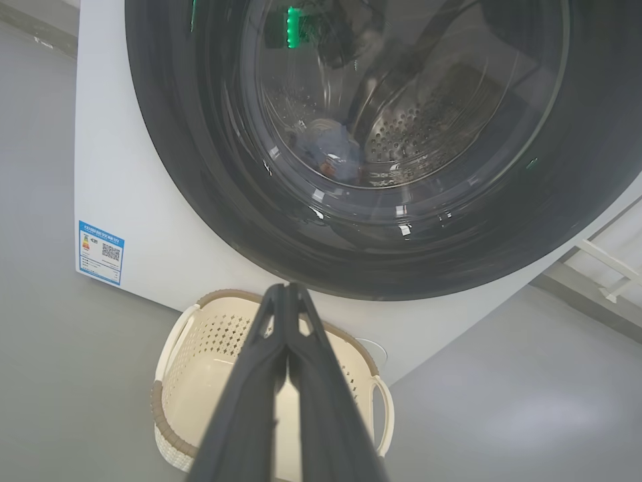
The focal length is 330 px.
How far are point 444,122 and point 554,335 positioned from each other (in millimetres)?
1085

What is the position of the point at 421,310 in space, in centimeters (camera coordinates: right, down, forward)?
(14.1, 9.8, 47.1)

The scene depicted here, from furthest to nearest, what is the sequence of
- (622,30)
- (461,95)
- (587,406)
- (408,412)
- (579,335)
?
1. (579,335)
2. (587,406)
3. (408,412)
4. (461,95)
5. (622,30)

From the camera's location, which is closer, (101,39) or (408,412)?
(101,39)

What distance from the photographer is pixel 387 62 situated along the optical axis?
32.2 cm

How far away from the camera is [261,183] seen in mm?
355

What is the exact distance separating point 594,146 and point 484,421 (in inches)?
23.55

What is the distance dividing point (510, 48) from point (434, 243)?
7.78 inches

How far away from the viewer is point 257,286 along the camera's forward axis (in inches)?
18.21

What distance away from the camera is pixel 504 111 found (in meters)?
0.326

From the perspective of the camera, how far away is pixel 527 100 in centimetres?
31.1

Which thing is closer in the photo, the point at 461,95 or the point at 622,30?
the point at 622,30

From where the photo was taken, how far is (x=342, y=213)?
1.303 ft

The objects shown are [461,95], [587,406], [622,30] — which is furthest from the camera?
[587,406]

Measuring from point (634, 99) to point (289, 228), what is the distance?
329mm

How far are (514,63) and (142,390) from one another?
559 millimetres

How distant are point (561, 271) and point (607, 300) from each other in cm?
23.3

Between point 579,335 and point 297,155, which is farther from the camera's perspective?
point 579,335

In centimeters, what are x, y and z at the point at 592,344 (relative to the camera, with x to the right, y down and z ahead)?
(95.7, 36.5, 119.2)

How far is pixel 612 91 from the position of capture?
273 mm

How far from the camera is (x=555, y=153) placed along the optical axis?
312 millimetres

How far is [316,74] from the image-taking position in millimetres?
331

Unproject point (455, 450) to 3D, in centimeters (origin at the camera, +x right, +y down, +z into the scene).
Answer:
(23.8, 37.3, 59.3)
